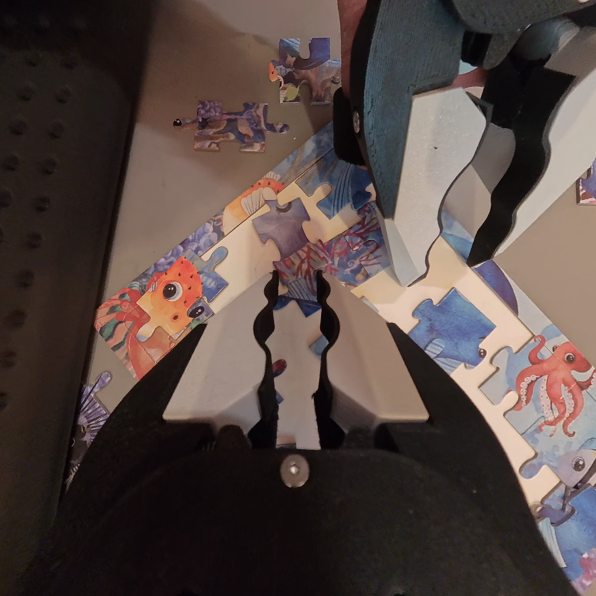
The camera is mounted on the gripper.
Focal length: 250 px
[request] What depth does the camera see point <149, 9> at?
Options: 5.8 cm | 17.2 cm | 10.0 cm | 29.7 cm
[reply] 17.2 cm
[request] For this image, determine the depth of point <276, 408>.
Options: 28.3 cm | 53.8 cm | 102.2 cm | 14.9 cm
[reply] 14.9 cm
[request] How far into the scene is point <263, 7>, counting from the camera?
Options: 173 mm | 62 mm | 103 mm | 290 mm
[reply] 173 mm
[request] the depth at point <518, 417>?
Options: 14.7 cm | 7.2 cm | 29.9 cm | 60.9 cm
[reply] 14.7 cm
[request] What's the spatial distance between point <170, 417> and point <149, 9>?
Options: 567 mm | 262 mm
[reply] 262 mm
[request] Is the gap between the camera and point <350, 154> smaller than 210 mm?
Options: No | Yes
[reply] Yes
